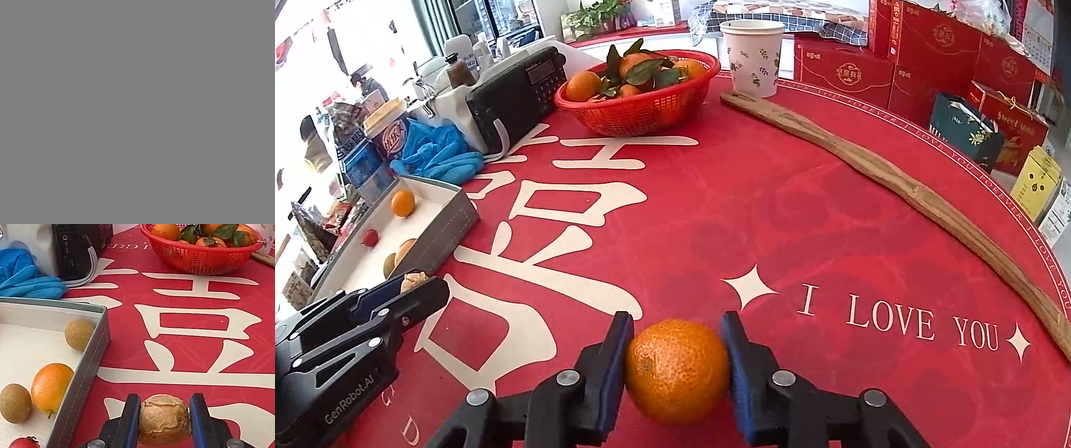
What is the distance between the camera and point (156, 329) in centimetres? Tell me briefly.
Point (156, 329) sits about 21.7 centimetres away.
I need to know if the grey tray located at (90, 372) is closer than 9 centimetres to the camera. Answer yes or no.
no
How far off is the bigger orange located at (53, 387) from whoever took this picture in centimetres? Tell me briefly.
I'd say 13.8 centimetres.
the depth at the red bench located at (245, 319) in centimetres? Tell me briefly.
The depth is 22.1 centimetres.
